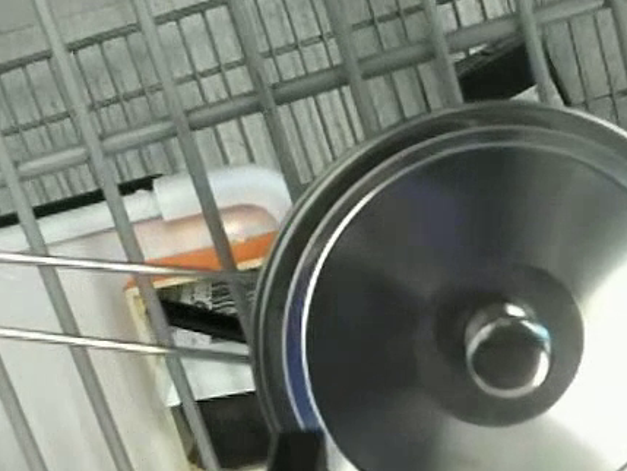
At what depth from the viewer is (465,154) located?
8.74 inches

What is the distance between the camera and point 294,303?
230 mm

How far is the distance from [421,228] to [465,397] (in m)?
0.04

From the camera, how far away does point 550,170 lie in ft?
0.72

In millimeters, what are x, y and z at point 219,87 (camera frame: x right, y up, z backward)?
(-72, 117, -891)

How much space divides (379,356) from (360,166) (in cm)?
4.1

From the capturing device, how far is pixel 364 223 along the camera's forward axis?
227 mm

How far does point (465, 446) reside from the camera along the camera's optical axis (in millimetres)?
226

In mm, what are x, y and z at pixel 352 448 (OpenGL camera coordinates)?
(9, -46, -230)

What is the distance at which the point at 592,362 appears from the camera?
223mm

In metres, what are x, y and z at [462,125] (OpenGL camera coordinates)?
(0.031, 0.022, -0.221)

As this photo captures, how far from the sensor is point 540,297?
0.733ft

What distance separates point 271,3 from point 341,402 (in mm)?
678

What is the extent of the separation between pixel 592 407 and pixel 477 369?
26 millimetres

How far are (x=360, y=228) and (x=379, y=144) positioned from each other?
18mm

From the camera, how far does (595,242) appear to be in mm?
219

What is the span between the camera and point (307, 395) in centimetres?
23.2
